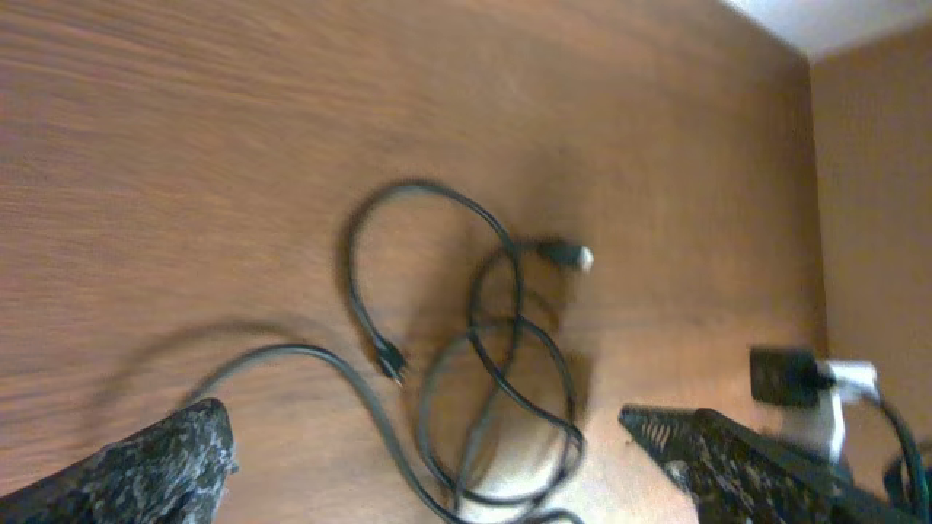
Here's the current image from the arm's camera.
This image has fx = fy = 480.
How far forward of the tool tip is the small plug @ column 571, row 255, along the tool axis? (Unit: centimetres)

28.9 cm

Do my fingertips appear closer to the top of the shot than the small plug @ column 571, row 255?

no

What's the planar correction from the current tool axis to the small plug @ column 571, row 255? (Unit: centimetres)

8.7 cm to the right / 9.7 cm down

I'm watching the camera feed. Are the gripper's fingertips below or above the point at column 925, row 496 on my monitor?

above

